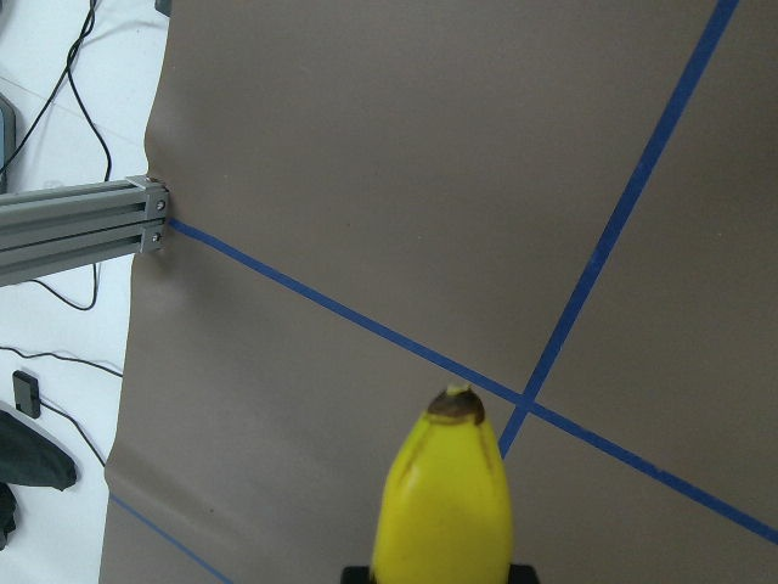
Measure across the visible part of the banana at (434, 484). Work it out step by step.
True size ~ 3.2 cm
Edge pixels: (385, 484), (506, 484)
Size in the image = 506 - 385 = 121 px
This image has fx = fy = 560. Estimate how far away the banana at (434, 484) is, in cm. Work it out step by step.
Depth = focal length * true size / size in the image = 560 * 3.2 / 121 = 14.8 cm
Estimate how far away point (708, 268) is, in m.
0.355
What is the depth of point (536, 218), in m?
0.393
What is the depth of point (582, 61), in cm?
35.4
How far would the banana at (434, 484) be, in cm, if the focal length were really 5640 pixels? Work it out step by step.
Depth = focal length * true size / size in the image = 5640 * 3.2 / 121 = 149.2 cm
